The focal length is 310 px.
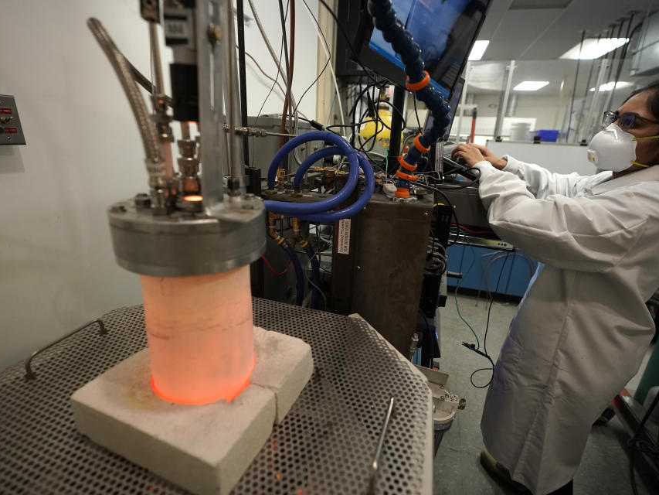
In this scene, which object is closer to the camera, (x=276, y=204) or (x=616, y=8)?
(x=276, y=204)

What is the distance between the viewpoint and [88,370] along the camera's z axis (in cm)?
55

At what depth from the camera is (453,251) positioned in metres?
2.64

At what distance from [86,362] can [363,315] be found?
584 millimetres

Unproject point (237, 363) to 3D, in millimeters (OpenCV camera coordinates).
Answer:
(-127, 160, 430)

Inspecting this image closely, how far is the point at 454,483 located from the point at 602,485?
628mm

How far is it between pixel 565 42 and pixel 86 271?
226 inches

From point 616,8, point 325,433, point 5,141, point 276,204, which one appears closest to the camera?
point 325,433

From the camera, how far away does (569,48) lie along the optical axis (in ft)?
14.0

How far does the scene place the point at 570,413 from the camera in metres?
0.96

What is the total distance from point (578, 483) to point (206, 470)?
167 centimetres

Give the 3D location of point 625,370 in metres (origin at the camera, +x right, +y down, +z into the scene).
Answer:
(0.92, 0.38, 0.92)

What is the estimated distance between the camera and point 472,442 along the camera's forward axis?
4.63 feet

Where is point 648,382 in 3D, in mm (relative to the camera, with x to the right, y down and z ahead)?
(1629, 688, 1515)

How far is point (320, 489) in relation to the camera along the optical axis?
0.36m

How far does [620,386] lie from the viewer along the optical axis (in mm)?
942

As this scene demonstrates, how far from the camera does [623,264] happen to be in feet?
2.73

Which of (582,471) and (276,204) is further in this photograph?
(582,471)

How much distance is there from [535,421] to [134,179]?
5.40ft

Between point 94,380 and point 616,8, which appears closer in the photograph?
point 94,380

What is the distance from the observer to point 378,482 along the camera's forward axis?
371mm

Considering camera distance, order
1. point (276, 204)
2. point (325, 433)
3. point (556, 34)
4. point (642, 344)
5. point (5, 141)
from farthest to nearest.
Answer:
point (556, 34) → point (642, 344) → point (5, 141) → point (276, 204) → point (325, 433)

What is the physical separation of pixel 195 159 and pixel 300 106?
2180 millimetres
